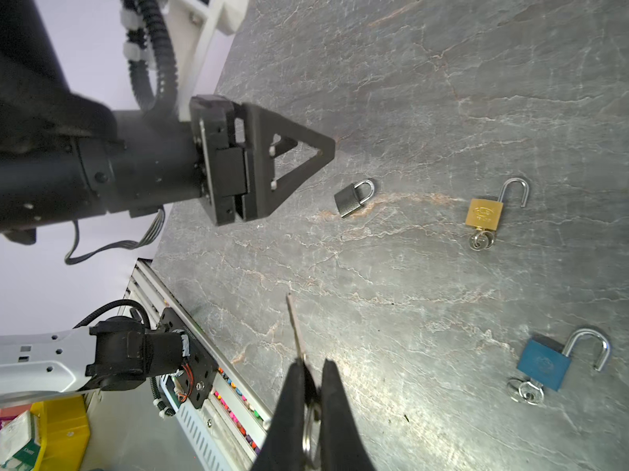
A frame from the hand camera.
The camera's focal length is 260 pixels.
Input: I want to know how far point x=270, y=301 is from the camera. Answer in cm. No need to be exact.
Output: 38
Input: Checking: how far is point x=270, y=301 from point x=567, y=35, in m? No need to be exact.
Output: 0.41
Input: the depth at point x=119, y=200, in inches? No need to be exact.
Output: 6
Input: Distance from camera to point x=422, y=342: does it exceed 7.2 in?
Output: yes
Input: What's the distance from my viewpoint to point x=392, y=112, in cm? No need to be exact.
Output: 32
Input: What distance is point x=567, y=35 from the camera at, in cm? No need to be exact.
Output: 24
